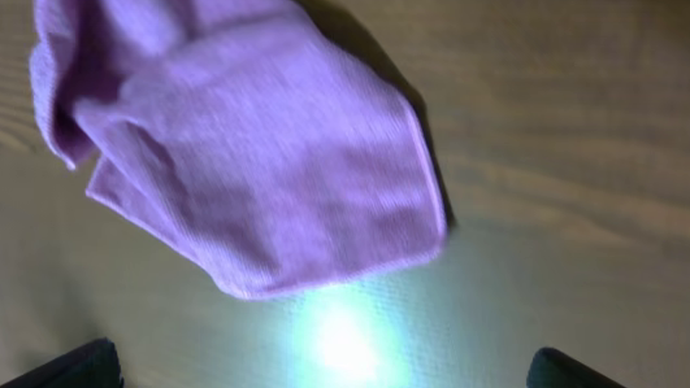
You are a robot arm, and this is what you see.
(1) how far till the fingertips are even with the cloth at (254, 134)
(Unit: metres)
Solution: 0.184 m
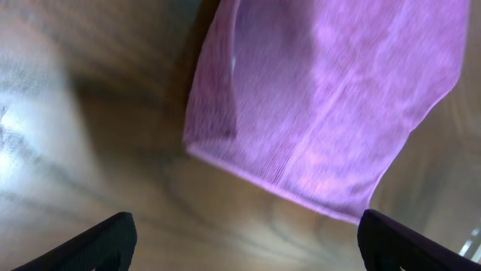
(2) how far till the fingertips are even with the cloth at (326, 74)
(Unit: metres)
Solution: 0.133 m
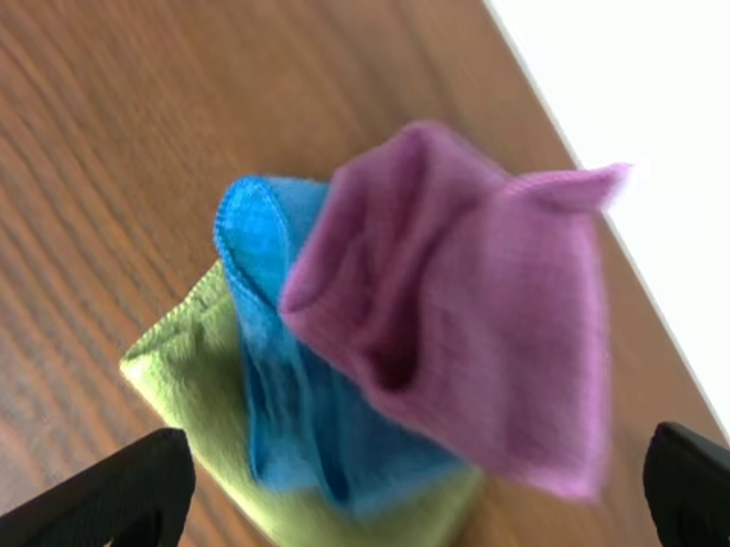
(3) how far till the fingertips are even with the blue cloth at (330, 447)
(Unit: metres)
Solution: 0.056 m
